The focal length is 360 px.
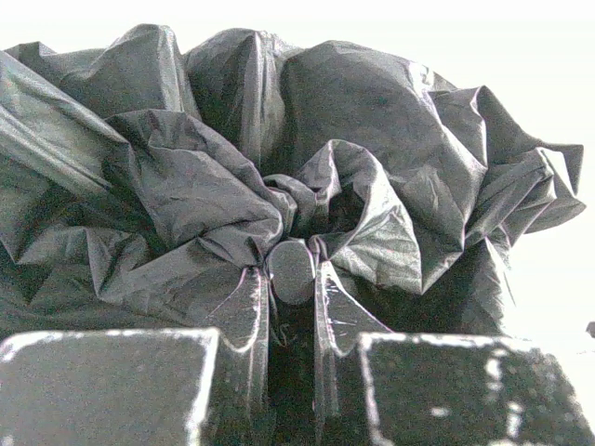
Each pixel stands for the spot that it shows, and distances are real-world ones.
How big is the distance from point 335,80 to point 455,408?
0.745 ft

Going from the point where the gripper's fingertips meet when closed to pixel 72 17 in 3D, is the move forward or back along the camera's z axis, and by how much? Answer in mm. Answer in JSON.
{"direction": "forward", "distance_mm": 368}

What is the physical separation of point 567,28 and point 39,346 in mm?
775

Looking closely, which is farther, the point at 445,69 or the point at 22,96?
the point at 445,69

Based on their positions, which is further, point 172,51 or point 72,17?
point 72,17

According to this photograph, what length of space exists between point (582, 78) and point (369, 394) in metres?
0.76

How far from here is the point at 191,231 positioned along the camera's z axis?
15.5 cm

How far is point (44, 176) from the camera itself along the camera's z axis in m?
0.17

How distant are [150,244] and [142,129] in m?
0.06

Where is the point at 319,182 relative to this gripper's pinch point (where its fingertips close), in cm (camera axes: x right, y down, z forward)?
(1.1, -3.5, 1.5)

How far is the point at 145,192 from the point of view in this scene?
166mm

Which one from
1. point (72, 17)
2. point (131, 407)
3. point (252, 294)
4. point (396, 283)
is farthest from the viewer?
point (72, 17)

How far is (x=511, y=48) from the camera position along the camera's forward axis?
598mm

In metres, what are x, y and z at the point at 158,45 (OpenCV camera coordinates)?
(-0.076, -0.096, 0.197)

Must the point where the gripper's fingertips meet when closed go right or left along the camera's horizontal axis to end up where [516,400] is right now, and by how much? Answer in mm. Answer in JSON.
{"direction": "right", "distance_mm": 20}

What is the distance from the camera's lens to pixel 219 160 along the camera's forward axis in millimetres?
164

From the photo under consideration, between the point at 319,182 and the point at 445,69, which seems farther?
the point at 445,69

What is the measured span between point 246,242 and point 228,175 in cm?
3.5

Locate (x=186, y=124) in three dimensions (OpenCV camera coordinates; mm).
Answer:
(-54, -46, 175)

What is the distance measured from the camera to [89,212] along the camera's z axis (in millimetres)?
180

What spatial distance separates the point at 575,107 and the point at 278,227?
68.0 cm

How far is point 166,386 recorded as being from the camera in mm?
31

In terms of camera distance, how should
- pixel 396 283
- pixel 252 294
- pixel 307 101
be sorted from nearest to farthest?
pixel 252 294, pixel 396 283, pixel 307 101

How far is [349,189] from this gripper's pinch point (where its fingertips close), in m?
0.04

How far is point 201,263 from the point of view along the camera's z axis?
0.476 ft

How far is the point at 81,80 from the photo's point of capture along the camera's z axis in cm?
20.6

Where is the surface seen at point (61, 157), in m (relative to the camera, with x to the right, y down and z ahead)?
(-0.110, -0.029, 0.168)
